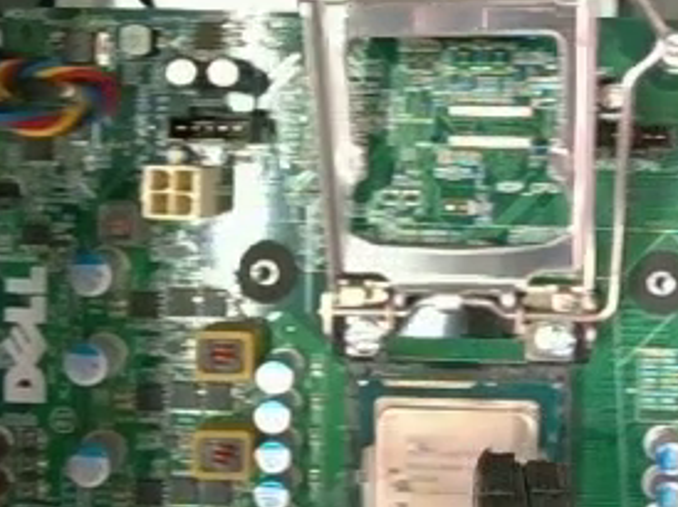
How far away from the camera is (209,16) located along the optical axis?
187 millimetres

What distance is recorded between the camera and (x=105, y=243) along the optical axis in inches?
7.65

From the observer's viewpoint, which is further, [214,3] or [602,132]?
[214,3]

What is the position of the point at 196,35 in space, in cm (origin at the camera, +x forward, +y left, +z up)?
(18.7, 2.6, 4.1)

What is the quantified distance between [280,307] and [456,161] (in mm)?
43

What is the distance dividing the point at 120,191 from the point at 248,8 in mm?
43

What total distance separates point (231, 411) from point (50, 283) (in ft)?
0.140

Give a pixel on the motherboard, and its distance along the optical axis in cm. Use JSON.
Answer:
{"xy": [120, 243], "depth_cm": 19.3}

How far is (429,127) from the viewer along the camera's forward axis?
0.183 meters

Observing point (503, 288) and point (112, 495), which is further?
point (112, 495)

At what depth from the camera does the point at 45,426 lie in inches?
7.92

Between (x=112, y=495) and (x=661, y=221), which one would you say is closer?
(x=661, y=221)

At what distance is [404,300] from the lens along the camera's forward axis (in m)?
0.182

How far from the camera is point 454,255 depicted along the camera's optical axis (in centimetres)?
18.1

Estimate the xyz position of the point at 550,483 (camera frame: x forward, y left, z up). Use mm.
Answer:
(151, -33, -36)

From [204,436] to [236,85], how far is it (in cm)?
6.5

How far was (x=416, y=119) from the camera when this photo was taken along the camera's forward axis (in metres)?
0.183

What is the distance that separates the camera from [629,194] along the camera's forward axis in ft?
0.583
